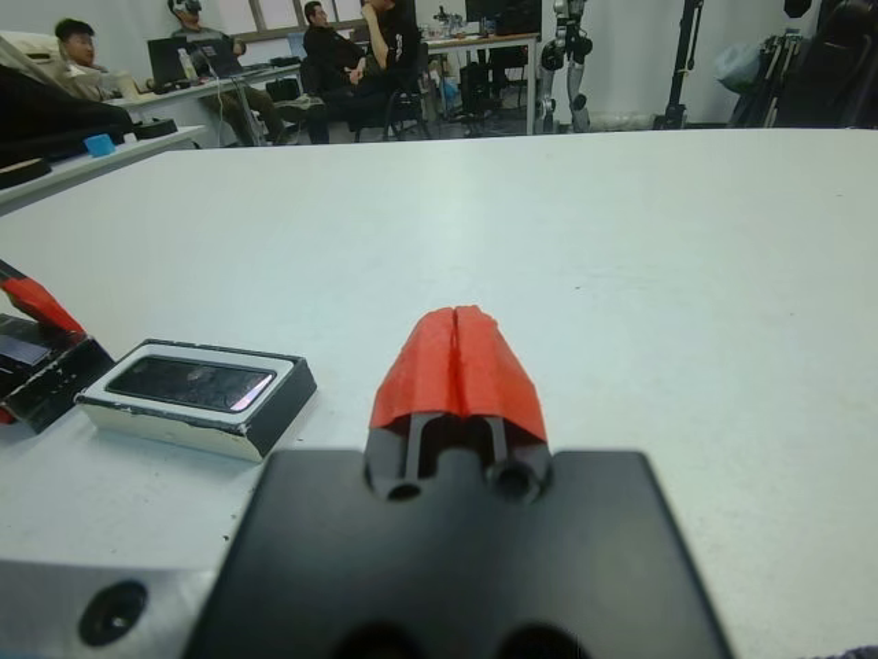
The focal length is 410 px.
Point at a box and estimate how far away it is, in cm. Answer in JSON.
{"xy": [206, 418], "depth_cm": 17.5}
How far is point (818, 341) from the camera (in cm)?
20.3
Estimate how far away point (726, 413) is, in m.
0.17
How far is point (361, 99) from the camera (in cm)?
244.8
